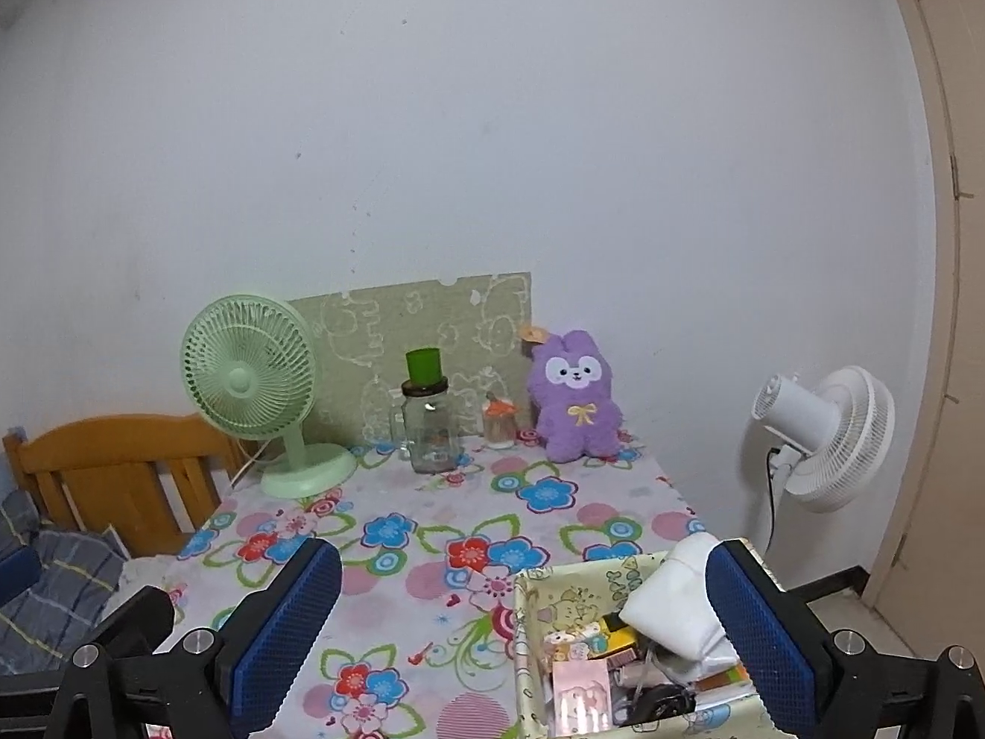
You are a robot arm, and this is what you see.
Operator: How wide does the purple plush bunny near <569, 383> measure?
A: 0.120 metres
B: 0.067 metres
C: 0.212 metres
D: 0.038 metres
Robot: A
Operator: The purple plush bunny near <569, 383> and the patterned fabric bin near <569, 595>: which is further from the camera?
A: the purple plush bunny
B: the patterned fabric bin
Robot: A
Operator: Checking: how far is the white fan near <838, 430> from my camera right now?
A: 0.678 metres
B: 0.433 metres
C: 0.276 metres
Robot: A
